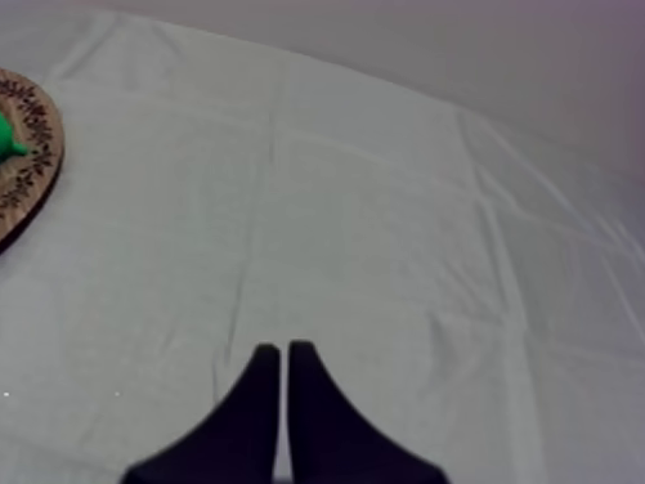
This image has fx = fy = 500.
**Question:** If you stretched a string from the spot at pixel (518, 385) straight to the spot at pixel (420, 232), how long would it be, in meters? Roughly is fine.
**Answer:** 0.16 meters

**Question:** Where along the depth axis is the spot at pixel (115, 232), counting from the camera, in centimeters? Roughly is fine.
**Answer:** 33 centimeters

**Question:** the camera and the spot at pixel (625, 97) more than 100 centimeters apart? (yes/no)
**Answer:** no

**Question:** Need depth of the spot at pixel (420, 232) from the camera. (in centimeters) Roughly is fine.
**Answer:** 43 centimeters

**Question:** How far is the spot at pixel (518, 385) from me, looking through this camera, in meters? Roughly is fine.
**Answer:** 0.33 meters

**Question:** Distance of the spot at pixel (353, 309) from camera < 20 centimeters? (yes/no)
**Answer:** no

